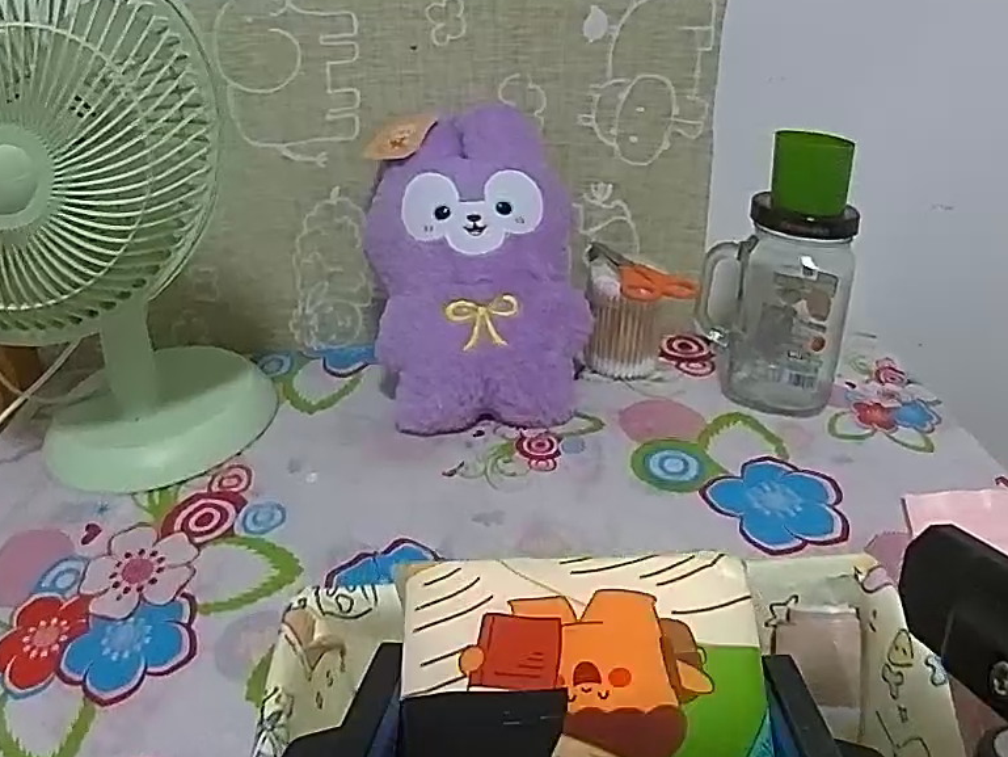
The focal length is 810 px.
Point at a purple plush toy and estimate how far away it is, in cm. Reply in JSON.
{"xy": [479, 274], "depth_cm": 47.7}
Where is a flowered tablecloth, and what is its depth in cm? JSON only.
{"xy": [113, 591], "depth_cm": 36.4}
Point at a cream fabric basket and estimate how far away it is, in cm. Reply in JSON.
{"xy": [901, 697], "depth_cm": 22.4}
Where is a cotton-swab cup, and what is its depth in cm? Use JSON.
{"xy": [624, 316], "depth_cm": 54.5}
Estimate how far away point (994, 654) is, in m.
0.091
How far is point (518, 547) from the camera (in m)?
0.411
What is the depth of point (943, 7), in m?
0.528
